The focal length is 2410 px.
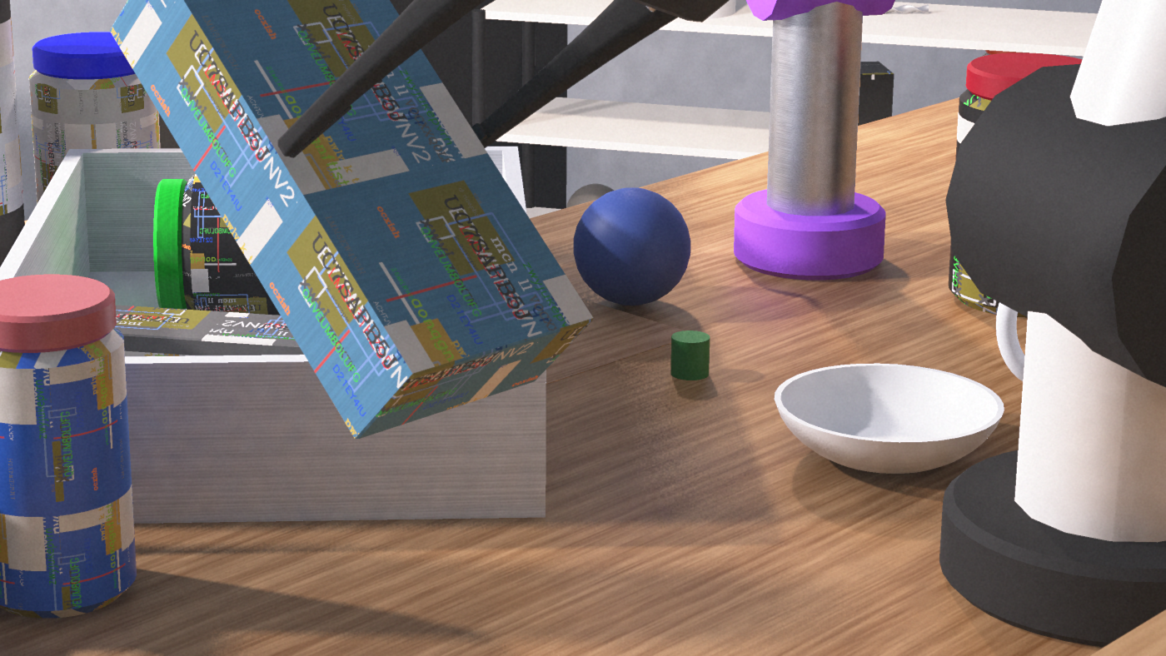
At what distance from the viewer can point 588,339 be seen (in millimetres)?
1314

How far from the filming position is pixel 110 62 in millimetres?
1410

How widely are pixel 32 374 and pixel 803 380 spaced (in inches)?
15.87

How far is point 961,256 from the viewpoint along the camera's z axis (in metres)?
1.005

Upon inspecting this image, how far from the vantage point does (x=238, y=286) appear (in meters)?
1.290

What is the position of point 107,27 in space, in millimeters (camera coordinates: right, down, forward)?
(-752, -476, 3814)

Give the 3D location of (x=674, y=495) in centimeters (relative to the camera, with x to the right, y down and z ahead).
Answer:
(4.2, 7.7, 110.4)

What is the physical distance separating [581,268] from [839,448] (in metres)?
0.287

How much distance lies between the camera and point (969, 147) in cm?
99.0

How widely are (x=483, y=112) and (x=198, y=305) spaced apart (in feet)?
4.377

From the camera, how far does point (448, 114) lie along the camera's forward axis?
844 mm

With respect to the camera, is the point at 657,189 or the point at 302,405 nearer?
the point at 302,405

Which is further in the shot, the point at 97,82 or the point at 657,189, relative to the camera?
the point at 657,189

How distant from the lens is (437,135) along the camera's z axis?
2.740 ft

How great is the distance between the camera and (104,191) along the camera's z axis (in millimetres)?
1398

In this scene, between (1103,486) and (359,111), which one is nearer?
(359,111)

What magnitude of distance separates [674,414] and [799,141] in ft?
0.887
